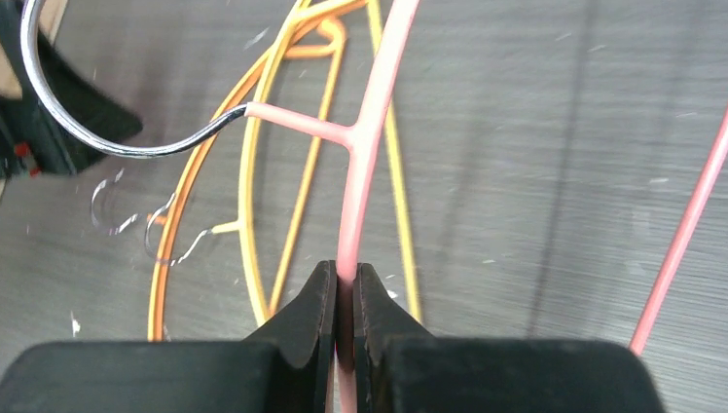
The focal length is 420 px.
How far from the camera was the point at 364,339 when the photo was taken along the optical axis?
0.262 ft

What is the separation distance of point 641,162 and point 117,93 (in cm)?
43.4

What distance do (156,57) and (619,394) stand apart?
0.447 metres

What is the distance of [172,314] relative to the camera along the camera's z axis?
1.066 feet

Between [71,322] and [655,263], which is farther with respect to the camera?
[71,322]

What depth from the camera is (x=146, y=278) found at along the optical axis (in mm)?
341

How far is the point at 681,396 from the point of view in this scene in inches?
8.52

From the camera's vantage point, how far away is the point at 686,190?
9.32 inches

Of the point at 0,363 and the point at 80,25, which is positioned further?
the point at 80,25

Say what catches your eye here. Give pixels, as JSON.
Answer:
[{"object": "pink hanger", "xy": [373, 130]}]

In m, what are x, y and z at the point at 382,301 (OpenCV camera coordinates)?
(0.004, 0.023, 0.103)

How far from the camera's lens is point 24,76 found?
232mm

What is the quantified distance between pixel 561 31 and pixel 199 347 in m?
0.309

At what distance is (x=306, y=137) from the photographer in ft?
1.055

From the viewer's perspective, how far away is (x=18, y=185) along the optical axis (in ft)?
1.371

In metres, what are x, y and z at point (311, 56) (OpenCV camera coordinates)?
(-0.041, -0.118, 0.333)

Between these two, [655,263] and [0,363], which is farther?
[0,363]

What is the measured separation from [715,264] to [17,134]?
407mm
